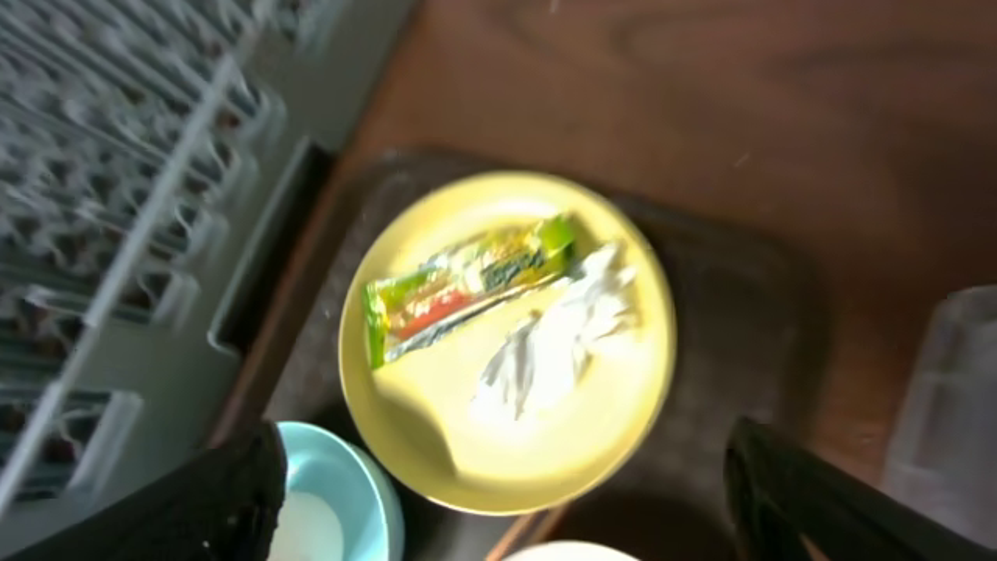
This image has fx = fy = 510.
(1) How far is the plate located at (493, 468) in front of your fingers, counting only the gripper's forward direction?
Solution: roughly 13.6 centimeters
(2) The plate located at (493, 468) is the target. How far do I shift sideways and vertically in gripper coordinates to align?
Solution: left by 0.1 centimeters, down by 13.7 centimeters
